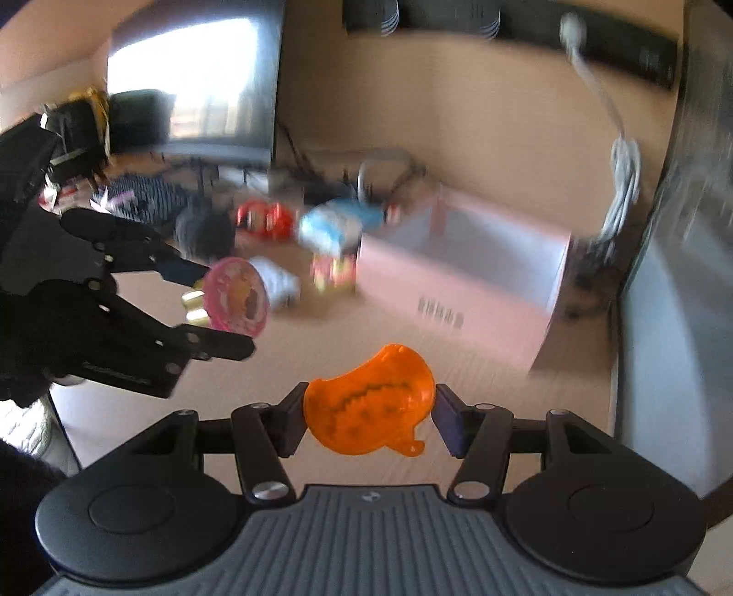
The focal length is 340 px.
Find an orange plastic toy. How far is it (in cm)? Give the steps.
Location: (370, 406)
Edges: (304, 398), (435, 401)
Size in pixels = √((435 - 304)² + (401 - 398)²) = 131 px
Actual size ≈ 4.6 cm
Depth = focal length · actual size / size in pixels = 340 · 4.6 / 131 = 11.9 cm
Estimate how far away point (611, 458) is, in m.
0.058
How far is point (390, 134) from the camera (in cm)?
49.5
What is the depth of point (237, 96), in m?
0.445
